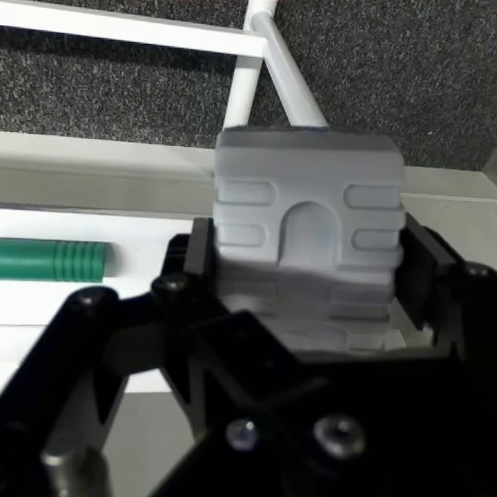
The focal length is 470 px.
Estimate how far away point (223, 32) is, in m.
0.588
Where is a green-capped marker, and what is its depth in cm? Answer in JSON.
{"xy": [24, 259], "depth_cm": 18.2}
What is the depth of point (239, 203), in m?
0.153
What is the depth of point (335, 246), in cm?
15.6
